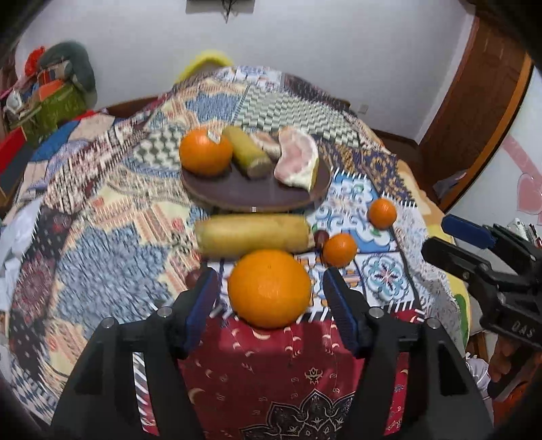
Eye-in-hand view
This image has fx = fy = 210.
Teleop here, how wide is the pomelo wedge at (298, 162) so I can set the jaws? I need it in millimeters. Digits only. 45
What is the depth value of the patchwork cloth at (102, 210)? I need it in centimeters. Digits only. 17.4
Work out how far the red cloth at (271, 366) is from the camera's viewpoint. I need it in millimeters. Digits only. 125
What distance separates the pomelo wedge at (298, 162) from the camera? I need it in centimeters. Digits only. 24.7
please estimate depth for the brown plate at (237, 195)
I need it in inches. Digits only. 9.0
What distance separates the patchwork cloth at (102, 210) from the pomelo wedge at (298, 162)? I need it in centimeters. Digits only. 24.0
